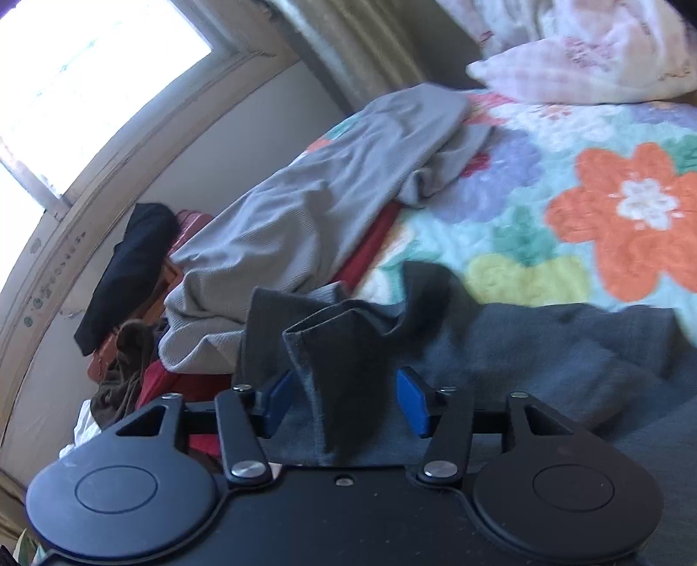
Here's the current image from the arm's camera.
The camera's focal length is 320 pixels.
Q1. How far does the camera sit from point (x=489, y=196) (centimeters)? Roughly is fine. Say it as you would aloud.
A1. Twenty-seven centimetres.

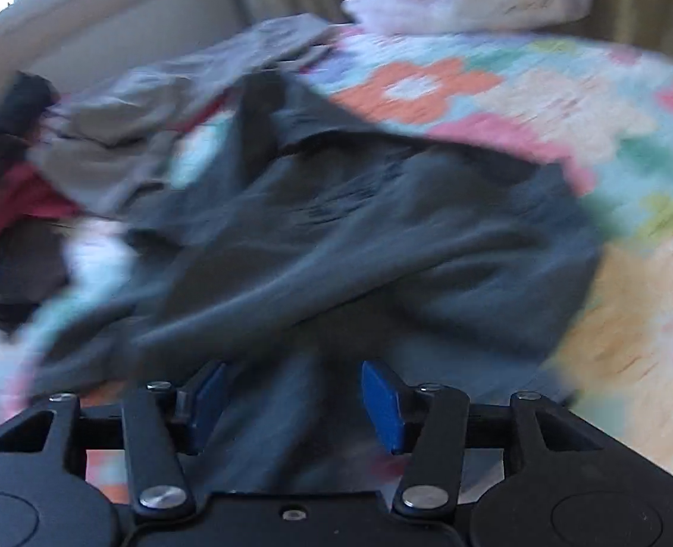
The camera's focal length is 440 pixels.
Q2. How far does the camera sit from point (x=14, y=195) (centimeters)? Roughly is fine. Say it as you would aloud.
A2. Forty-two centimetres.

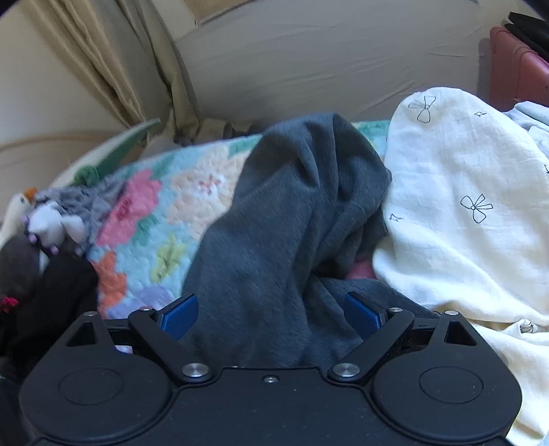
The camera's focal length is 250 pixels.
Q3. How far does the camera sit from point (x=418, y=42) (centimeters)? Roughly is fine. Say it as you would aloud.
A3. Forty-one centimetres.

